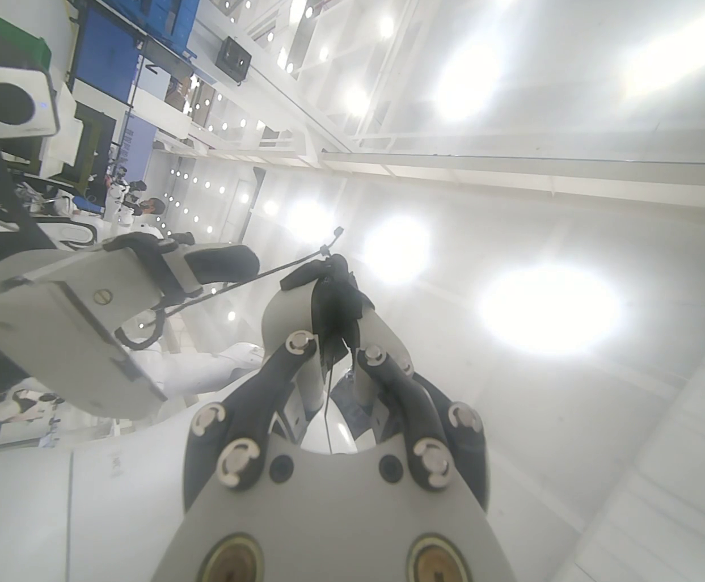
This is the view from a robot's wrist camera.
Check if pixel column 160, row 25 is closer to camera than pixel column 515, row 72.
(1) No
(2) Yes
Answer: 2
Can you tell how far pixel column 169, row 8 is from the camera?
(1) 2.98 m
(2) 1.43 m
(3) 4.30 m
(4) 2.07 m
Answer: 4
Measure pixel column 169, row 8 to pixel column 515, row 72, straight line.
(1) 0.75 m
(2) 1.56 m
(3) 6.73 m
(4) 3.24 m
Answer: 4
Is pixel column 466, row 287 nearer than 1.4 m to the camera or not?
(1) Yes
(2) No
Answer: 2
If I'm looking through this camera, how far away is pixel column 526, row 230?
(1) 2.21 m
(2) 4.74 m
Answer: 1
